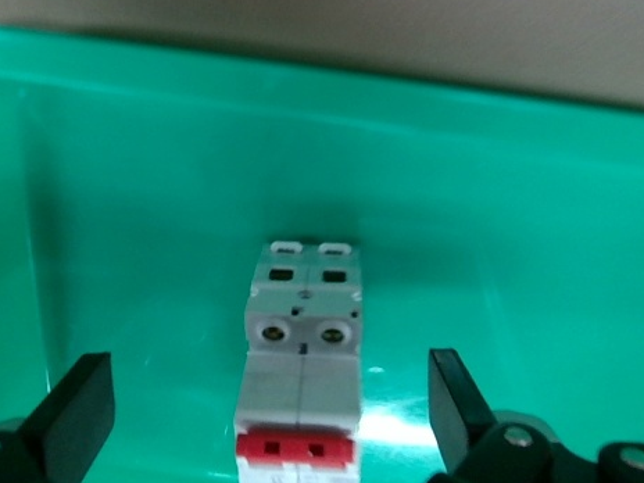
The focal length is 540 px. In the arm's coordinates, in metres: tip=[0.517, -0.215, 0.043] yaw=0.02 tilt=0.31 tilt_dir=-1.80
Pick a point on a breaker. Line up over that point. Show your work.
Breaker: pixel (297, 415)
Spot straight below the gripper: (270, 360)
Gap right in the image ≈ 0.010 m
Gap up in the image ≈ 0.000 m
Image right, in the arm's axes = (cos(yaw), sin(yaw)) = (cos(0.02), sin(0.02)) = (1.000, 0.020)
Image up, in the arm's axes = (-sin(yaw), cos(yaw)) = (-0.020, 1.000)
Move = gap right × image right + gap up × image up = 0.010 × (1.000, 0.020) + 0.000 × (-0.020, 1.000) = (0.010, 0.000) m
Goal = tip + move = (0.517, -0.215) + (0.010, 0.000) = (0.527, -0.215) m
Distance to move = √(0.010² + 0.000²) = 0.010 m
Lined up to begin with (within 0.02 m)? 0.010 < 0.02, so yes
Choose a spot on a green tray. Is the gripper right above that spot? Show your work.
Green tray: pixel (97, 186)
Spot straight below the gripper: (270, 360)
Gap right in the image ≈ -0.067 m
Gap up in the image ≈ 0.035 m
Image right, in the arm's axes = (cos(yaw), sin(yaw)) = (cos(0.02), sin(0.02)) = (1.000, 0.020)
Image up, in the arm's axes = (-sin(yaw), cos(yaw)) = (-0.020, 1.000)
Move = gap right × image right + gap up × image up = -0.067 × (1.000, 0.020) + 0.035 × (-0.020, 1.000) = (-0.068, 0.034) m
Goal = tip + move = (0.517, -0.215) + (-0.068, 0.034) = (0.449, -0.181) m
Distance to move = √((-0.068)² + 0.034²) = 0.076 m
Lined up (within 0.02 m)? 0.076 ≥ 0.02, so no
